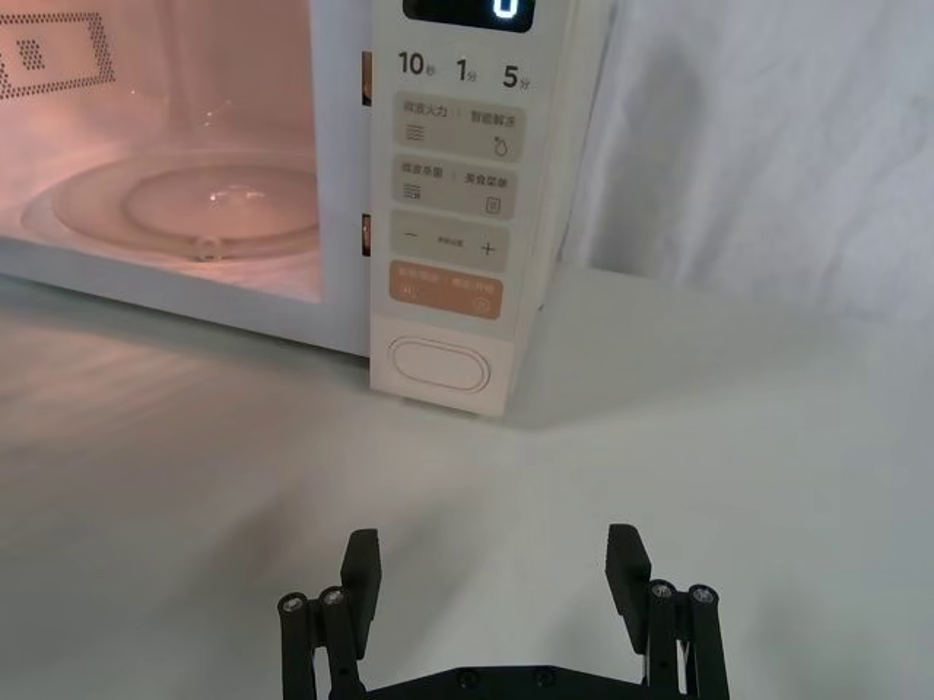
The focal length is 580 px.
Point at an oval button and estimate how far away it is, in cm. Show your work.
Pixel: (432, 363)
Endpoints: (390, 353), (489, 376)
Size in the image = √((489 − 390)² + (376 − 353)²) = 102 px
Actual size ≈ 5.7 cm
Distance from the camera = focal length × actual size / size in the image = 580 × 5.7 / 102 = 32.4 cm
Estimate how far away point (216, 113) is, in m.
0.601
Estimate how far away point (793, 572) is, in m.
0.281
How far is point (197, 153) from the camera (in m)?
0.569
